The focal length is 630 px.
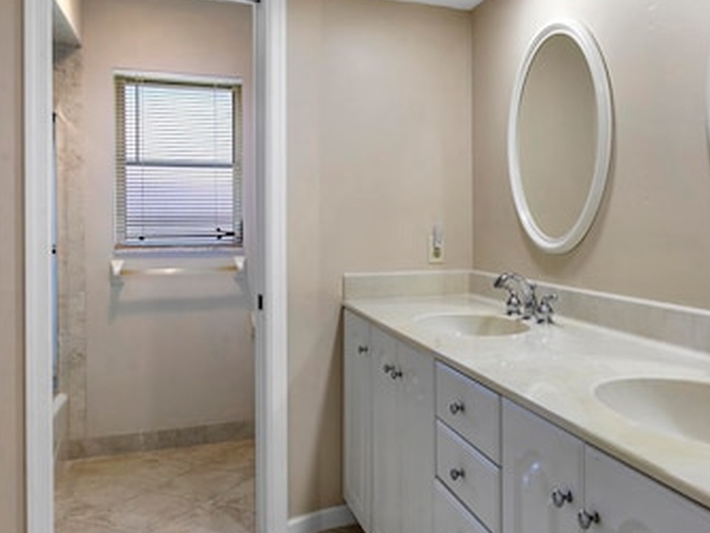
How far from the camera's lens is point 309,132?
2416mm

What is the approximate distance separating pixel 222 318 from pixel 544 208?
2.09 m

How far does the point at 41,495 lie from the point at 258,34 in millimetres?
1679

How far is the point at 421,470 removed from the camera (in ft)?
5.75

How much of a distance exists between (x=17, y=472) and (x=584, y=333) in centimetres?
168

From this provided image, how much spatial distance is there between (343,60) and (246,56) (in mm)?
1291

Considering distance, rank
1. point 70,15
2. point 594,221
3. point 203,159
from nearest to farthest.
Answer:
point 594,221, point 70,15, point 203,159

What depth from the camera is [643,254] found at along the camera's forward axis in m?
1.60

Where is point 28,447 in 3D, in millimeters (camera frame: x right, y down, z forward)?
(-928, 515, 2031)

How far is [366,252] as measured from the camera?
2538 millimetres

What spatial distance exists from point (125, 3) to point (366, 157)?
5.76 feet

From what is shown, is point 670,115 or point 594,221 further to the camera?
point 594,221

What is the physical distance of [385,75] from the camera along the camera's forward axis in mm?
2500

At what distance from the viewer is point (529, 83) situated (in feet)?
7.03

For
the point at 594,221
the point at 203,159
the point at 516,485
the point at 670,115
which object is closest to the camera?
the point at 516,485

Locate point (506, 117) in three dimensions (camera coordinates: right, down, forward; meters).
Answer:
(0.59, -0.58, 2.32)

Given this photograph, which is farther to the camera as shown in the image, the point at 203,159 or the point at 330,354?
the point at 203,159

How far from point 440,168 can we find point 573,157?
78 centimetres

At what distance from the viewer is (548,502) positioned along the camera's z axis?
44.2 inches

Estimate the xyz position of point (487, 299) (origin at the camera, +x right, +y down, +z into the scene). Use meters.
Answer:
(0.54, 0.13, 2.47)

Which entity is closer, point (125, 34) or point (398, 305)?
point (398, 305)

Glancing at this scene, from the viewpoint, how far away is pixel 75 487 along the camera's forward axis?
3.14m

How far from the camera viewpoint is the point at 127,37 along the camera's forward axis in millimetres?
3390
